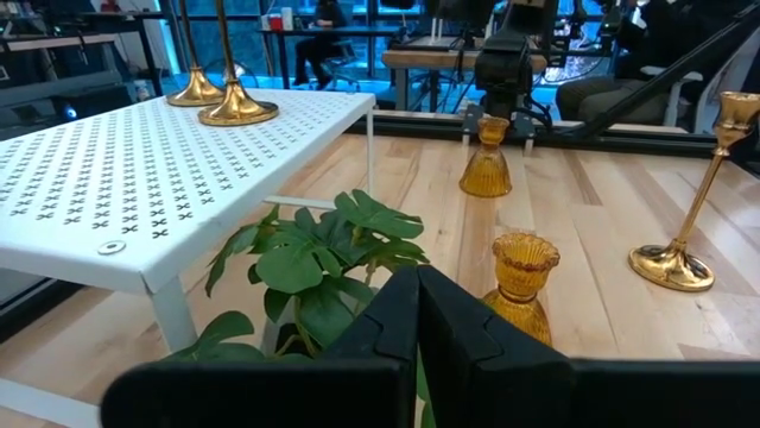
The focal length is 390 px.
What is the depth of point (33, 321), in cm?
30.5
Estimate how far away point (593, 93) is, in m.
1.826
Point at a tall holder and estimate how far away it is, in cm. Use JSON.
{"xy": [666, 265], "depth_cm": 35.3}
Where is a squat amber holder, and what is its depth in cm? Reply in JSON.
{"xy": [483, 183], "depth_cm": 50.8}
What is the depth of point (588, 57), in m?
2.063
